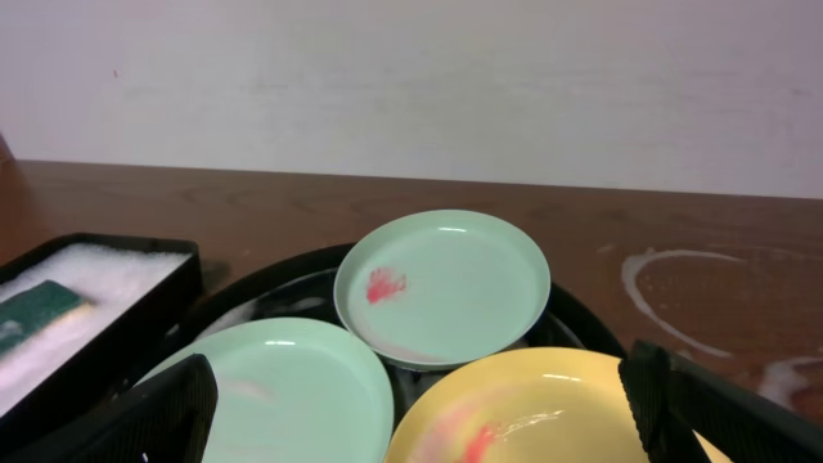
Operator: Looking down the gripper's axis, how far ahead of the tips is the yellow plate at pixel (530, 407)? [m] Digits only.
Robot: 0.124
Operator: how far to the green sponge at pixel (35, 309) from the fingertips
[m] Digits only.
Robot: 0.422
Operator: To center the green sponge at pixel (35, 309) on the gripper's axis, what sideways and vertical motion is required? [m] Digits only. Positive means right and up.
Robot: [-0.327, -0.142]
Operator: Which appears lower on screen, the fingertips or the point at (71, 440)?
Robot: the point at (71, 440)
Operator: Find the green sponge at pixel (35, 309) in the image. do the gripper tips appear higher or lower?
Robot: lower
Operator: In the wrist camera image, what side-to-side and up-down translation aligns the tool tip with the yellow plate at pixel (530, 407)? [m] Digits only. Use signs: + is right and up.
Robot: [+0.078, -0.143]
